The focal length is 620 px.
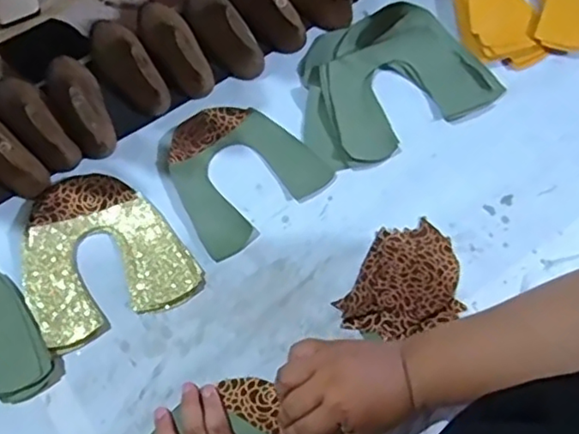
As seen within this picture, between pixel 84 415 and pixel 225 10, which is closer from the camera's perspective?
pixel 84 415

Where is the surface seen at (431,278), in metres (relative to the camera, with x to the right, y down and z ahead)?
(0.136, 0.060, 0.619)

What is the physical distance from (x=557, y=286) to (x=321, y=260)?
0.22 meters

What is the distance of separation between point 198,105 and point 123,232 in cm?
17.5

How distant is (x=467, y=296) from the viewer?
618 mm

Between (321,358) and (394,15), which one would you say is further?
(394,15)

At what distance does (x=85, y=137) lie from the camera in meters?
0.62

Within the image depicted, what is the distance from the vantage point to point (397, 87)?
70.5cm

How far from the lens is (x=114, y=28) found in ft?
2.27

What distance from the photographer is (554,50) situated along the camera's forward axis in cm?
72.1

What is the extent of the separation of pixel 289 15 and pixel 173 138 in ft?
0.61

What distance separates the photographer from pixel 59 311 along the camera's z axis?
57.6cm

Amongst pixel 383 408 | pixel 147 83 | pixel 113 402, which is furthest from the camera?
pixel 147 83

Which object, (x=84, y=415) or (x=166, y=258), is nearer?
(x=84, y=415)

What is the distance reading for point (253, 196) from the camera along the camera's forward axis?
2.129ft

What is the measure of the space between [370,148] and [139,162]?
247 mm

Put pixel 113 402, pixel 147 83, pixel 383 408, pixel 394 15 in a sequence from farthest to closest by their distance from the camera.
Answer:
pixel 394 15 > pixel 147 83 > pixel 113 402 > pixel 383 408

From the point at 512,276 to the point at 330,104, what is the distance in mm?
256

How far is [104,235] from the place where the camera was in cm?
60.9

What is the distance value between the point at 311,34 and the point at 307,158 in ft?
0.52

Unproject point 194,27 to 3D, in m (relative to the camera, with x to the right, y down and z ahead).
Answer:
(-0.110, -0.215, 0.705)

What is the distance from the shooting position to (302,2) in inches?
28.39

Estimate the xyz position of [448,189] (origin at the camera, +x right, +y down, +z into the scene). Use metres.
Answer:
(0.162, -0.028, 0.666)
